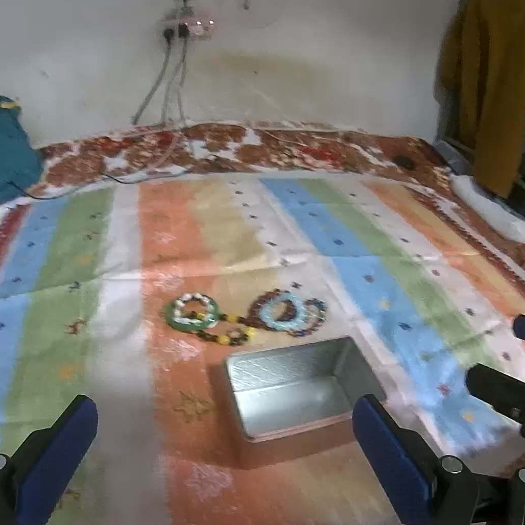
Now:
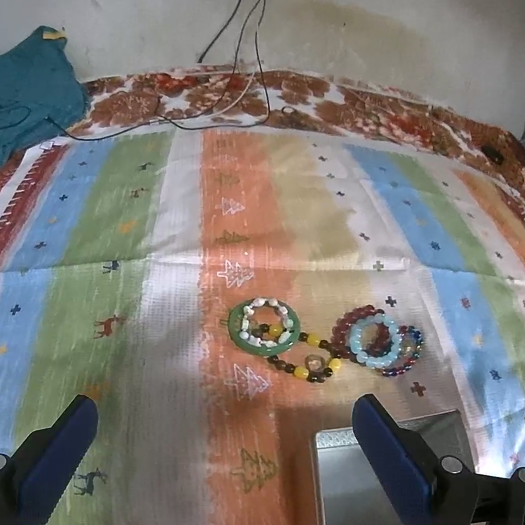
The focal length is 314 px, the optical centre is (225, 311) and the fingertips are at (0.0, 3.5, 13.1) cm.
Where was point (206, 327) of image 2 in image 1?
[149, 318]
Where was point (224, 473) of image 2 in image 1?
[169, 410]
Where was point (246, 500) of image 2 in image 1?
[189, 428]
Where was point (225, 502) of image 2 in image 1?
[172, 431]
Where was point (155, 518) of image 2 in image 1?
[118, 451]
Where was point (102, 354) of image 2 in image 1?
[71, 347]
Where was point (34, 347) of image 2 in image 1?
[18, 350]
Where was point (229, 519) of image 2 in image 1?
[176, 443]
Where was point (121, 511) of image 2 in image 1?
[91, 453]
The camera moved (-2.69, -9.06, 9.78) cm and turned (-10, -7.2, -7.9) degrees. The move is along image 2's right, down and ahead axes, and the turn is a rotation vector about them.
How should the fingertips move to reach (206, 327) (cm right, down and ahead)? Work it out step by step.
In image 1: (149, 318)
Lens distortion: small
Corrected for the turn = (149, 318) rotated by (10, 7.2, 7.9) degrees = (192, 256)
Parallax in y = 256 − 327 = -71 px
Pixels from centre = 256 − 311 = -55 px
Depth = (focal length × move down − pixels from centre × move ahead) / parallax = (314 × (-9.06) − (-55) × 9.78) / (-71) = (-2844.84 − (-537.9)) / (-71) = -2306.94 / (-71) = 32.5 cm
Right of the camera = (x − centre x) × depth / focal length = (206 − 225) × 32.5 / 314 = -2.0 cm
Down from the camera = (y − centre y) × depth / focal length = (327 − 311) × 32.5 / 314 = 1.7 cm
From the fingertips = (right, down, depth) − fingertips = (-2.0, 1.7, 32.5) − (0.0, 3.5, 13.1) = (-2.0, -1.8, 19.4) cm
Would the fingertips close on that exact spot? no
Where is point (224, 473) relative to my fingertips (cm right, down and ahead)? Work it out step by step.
In image 1: (169, 410)
Lens distortion: too large to triangulate
Estimated depth ≈ 23.3 cm
Right of the camera ≈ -0.1 cm
Down from the camera ≈ 13.2 cm
From the fingertips = (right, down, depth) − fingertips = (-0.1, 13.2, 23.3) − (0.0, 3.5, 13.1) = (-0.1, 9.7, 10.2) cm
Would the fingertips close on that exact spot? no
